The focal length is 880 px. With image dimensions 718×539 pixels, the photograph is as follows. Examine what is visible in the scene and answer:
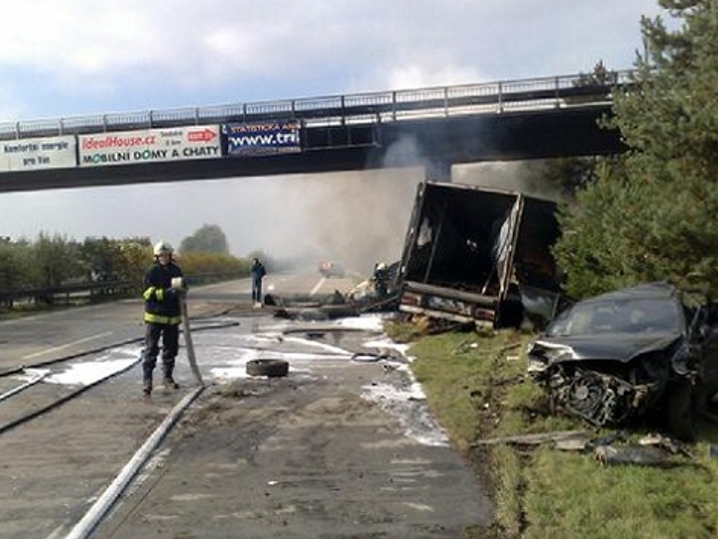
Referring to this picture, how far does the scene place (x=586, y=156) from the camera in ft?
100

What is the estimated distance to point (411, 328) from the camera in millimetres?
17222

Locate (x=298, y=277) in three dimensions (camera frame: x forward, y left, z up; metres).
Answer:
(53.46, 3.65, -0.51)

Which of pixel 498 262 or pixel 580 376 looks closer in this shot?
pixel 580 376

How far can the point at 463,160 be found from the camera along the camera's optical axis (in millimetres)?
30702

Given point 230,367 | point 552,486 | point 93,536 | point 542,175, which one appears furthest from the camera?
point 542,175

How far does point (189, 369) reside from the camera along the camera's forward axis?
12919 mm

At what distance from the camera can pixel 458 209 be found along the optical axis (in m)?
18.1

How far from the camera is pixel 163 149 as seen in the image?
1329 inches

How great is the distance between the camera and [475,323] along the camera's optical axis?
16300 mm

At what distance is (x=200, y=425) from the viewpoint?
8.58m

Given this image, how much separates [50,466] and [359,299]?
16.8 meters

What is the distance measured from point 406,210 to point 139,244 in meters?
17.5

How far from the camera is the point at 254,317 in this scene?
77.6ft

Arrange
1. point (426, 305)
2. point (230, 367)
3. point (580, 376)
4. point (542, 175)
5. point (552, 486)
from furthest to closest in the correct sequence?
point (542, 175)
point (426, 305)
point (230, 367)
point (580, 376)
point (552, 486)

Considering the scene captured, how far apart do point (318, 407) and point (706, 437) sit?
401 cm

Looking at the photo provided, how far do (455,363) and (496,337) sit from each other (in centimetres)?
306

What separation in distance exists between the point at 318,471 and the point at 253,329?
13.2 m

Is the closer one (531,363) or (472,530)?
(472,530)

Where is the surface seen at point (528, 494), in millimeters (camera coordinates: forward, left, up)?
(6027, -1169, -1546)

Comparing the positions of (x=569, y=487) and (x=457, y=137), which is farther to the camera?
(x=457, y=137)

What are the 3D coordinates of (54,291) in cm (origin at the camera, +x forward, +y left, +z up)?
(3158, 1092, -79)

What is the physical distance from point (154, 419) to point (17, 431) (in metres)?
1.29
